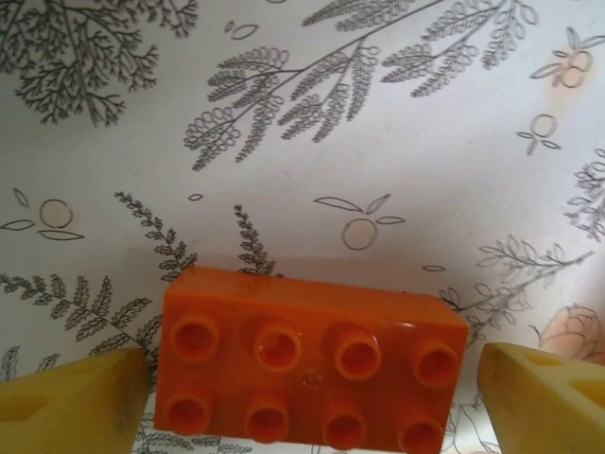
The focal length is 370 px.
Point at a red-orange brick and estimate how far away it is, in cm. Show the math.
Location: (308, 364)
Opposite edges: (160, 348), (457, 377)
Size in the image = √((457 − 160)² + (377 − 348)²) = 298 px
Real size ≈ 6.2 cm
Distance from the camera = focal length × real size / size in the image = 370 × 6.2 / 298 = 7.7 cm
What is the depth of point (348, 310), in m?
0.076
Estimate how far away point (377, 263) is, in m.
0.093
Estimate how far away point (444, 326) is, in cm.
7.6
